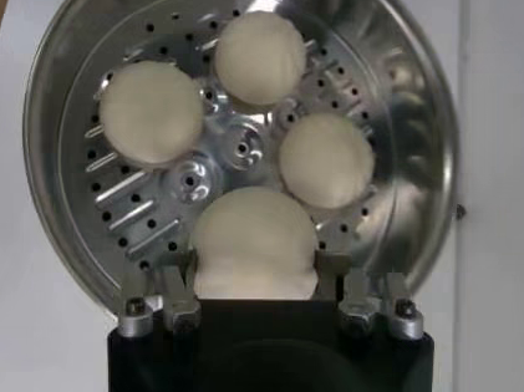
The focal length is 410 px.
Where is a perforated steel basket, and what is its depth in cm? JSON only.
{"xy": [151, 8], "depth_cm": 34.0}
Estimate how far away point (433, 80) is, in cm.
30.3
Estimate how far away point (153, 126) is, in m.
0.28
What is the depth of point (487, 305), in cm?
49.3
